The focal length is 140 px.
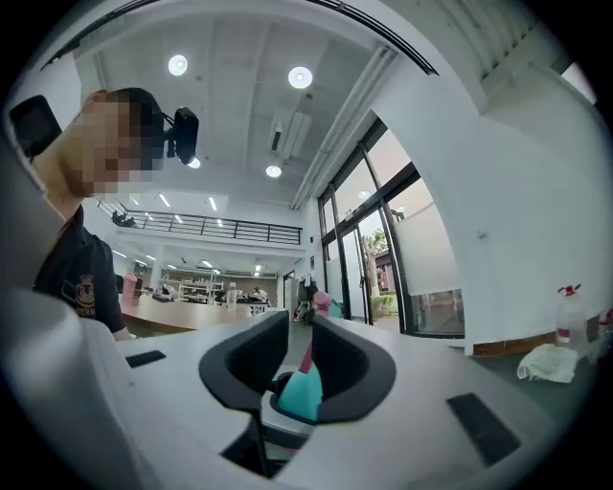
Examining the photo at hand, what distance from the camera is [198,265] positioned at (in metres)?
4.741

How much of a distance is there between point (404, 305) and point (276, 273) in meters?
5.231

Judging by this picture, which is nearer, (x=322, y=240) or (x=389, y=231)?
(x=389, y=231)

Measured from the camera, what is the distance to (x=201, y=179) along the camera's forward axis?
423.8 cm

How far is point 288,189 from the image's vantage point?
5.130 m

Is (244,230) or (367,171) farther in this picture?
(244,230)

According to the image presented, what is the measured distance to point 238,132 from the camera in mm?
3131

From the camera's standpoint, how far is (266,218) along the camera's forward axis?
16.262ft

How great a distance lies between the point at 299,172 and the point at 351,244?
9.529ft

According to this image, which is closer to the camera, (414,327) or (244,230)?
(414,327)

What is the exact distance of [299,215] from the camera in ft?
17.614

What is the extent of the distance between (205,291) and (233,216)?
2780 mm

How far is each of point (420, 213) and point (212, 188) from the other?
237.06 inches

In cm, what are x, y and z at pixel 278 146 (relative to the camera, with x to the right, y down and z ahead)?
(-67.3, -265.9, 354.8)

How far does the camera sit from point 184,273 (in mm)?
4489

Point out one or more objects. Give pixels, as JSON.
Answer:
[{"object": "bottle", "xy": [302, 390]}]

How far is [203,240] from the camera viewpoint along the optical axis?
399.6 centimetres

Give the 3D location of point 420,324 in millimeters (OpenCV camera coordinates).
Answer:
(1729, 1200, 1600)
